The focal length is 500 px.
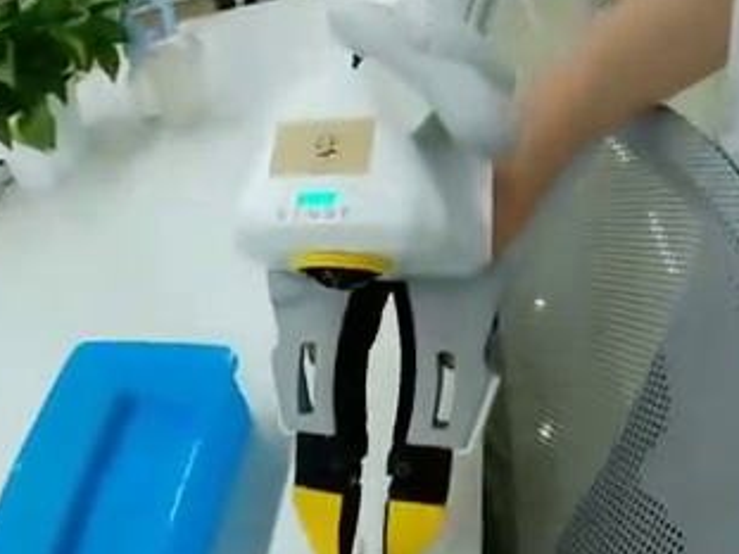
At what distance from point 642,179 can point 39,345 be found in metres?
0.469

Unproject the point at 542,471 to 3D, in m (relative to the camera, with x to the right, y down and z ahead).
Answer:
(0.098, 0.107, 0.254)

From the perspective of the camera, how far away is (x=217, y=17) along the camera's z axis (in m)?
1.408

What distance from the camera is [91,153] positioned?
2.226ft

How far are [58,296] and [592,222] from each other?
1.498ft

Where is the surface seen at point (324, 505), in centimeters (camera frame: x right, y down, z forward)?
(-1.7, 8.6, 17.6)

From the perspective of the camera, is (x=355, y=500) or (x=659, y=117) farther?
(x=659, y=117)

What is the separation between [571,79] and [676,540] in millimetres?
220

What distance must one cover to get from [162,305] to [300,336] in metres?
0.244

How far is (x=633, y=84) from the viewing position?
0.213 metres

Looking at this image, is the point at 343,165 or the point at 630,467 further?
the point at 630,467

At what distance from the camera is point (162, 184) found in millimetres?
543

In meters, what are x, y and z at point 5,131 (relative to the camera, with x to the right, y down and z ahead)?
(-0.473, -0.208, 0.513)

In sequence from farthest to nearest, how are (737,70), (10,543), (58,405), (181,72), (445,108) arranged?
1. (181,72)
2. (58,405)
3. (10,543)
4. (737,70)
5. (445,108)

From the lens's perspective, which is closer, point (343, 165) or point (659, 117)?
point (343, 165)

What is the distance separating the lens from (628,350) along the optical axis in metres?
0.241

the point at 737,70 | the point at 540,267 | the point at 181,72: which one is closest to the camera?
the point at 737,70

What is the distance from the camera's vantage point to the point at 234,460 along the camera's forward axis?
0.259 metres

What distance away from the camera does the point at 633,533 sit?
0.189m

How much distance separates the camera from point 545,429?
0.268 metres

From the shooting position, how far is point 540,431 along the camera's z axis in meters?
0.269

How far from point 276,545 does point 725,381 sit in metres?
0.229

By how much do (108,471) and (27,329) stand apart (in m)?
0.212
